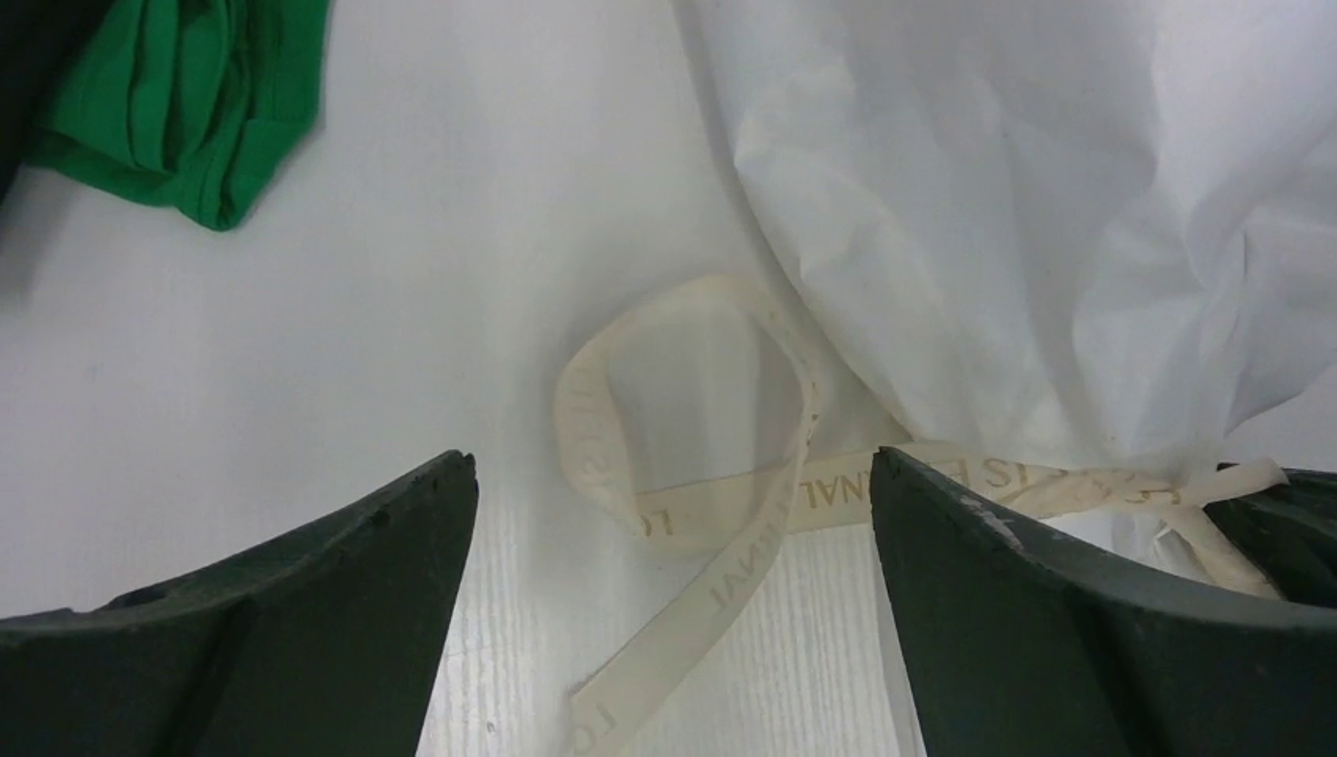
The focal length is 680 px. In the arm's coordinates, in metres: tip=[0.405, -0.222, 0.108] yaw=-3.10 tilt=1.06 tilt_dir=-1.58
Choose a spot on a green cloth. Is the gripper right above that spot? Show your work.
Green cloth: at (183, 106)
Going straight down, the gripper lands at: (650, 479)
Gap right in the picture ≈ -0.155 m
Gap up in the picture ≈ 0.121 m
Picture right, in the arm's axes = (cos(yaw), sin(yaw)) = (cos(-3.10), sin(-3.10)) = (-0.999, -0.042)
Picture up, in the arm's axes = (-sin(yaw), cos(yaw)) = (0.042, -0.999)
Move = gap right * picture right + gap up * picture up = -0.155 * (-0.999, -0.042) + 0.121 * (0.042, -0.999) = (0.160, -0.114) m
Goal = tip + move = (0.405, -0.222) + (0.160, -0.114) = (0.565, -0.336) m
Length of the move = sqrt(0.160^2 + (-0.114)^2) = 0.196 m
Lined up (within 0.02 m)? 0.196 >= 0.02, so no
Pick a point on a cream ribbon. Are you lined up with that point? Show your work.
Cream ribbon: at (735, 513)
Going straight down, the gripper lands at: (650, 479)
Gap right in the picture ≈ 0.030 m
Gap up in the picture ≈ -0.011 m
Picture right, in the arm's axes = (cos(yaw), sin(yaw)) = (cos(-3.10), sin(-3.10)) = (-0.999, -0.042)
Picture up, in the arm's axes = (-sin(yaw), cos(yaw)) = (0.042, -0.999)
Move = gap right * picture right + gap up * picture up = 0.030 * (-0.999, -0.042) + (-0.011) * (0.042, -0.999) = (-0.030, 0.010) m
Goal = tip + move = (0.405, -0.222) + (-0.030, 0.010) = (0.375, -0.212) m
Length of the move = sqrt((-0.030)^2 + 0.010^2) = 0.032 m
Lined up (within 0.02 m)? 0.032 >= 0.02, so no
